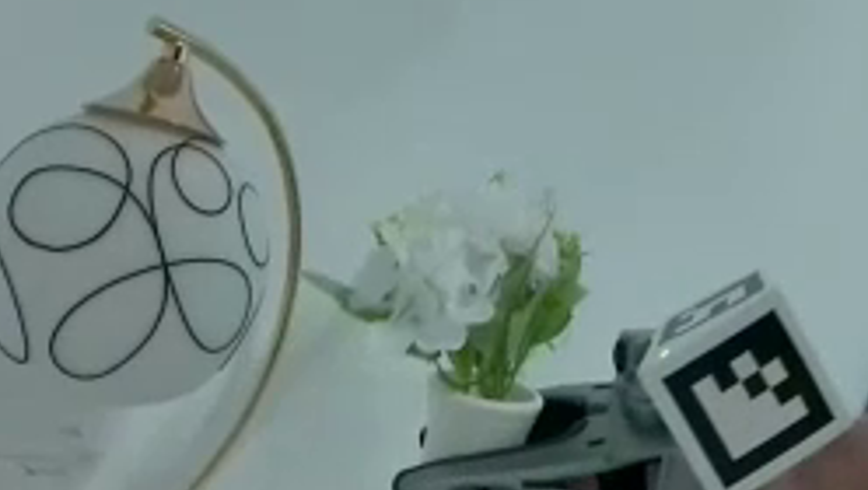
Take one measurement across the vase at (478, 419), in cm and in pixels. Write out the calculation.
True span ≈ 4.9 cm
Endpoints: (429, 416), (534, 423)
Span in the image = √((534 - 429)² + (423 - 416)²) = 105 px
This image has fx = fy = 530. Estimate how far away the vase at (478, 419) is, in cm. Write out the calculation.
Depth = focal length · true span / span in the image = 530 · 4.9 / 105 = 24.7 cm
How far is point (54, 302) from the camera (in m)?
0.155
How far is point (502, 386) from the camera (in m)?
0.244
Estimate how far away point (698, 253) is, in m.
0.536
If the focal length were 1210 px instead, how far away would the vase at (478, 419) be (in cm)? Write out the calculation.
Depth = focal length · true span / span in the image = 1210 · 4.9 / 105 = 56.5 cm
